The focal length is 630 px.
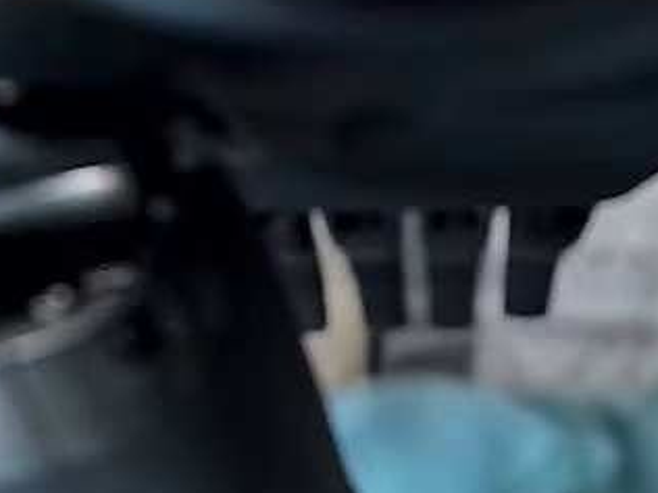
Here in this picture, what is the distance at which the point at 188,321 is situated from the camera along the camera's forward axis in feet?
0.220

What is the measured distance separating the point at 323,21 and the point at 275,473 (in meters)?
0.050

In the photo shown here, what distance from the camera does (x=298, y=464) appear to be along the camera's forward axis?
0.252ft

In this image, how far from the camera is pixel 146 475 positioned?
0.215ft

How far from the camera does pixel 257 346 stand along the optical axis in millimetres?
74

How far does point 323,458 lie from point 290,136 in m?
0.041

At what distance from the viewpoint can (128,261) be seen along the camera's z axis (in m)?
0.067

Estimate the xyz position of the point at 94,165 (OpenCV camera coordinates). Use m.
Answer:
(-0.021, -0.007, 0.064)

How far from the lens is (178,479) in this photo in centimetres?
6.7

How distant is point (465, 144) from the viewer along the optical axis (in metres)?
0.066

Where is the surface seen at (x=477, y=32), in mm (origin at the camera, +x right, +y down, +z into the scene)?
(12, -17, 51)

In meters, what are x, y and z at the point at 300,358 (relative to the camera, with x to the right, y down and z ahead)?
(-0.003, 0.014, 0.080)

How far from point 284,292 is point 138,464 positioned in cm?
2.6

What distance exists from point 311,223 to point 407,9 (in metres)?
0.073

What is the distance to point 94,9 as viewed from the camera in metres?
0.054

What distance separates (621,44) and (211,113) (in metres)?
0.037

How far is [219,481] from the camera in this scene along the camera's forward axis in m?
0.069
